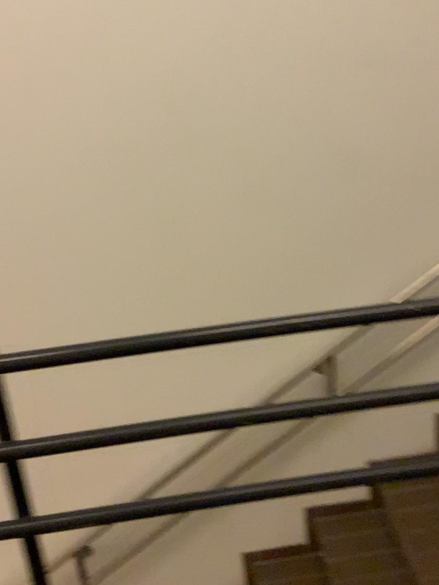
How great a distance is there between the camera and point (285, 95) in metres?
2.38

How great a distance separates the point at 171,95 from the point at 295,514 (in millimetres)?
1810

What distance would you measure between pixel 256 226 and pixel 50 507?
4.68 feet

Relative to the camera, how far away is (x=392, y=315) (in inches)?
52.4

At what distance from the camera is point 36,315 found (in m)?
2.65

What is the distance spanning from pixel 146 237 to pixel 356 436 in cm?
129

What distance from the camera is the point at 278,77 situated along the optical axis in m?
2.35

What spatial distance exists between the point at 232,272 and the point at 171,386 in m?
0.49

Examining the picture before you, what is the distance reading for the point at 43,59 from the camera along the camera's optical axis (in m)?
2.25

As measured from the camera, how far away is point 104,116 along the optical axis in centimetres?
235

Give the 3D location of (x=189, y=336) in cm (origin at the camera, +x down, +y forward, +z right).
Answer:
(7, 129, -5)

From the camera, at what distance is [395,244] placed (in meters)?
2.69

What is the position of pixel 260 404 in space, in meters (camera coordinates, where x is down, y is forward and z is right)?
(0.31, 2.16, 0.12)

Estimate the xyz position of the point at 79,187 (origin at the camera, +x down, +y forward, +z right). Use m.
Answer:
(-0.34, 2.46, -0.46)

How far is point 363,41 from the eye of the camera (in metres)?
2.33

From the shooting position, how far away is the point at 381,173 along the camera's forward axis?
100 inches

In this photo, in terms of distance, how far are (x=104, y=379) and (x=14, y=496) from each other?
4.40 ft

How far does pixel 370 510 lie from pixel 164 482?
32.1 inches
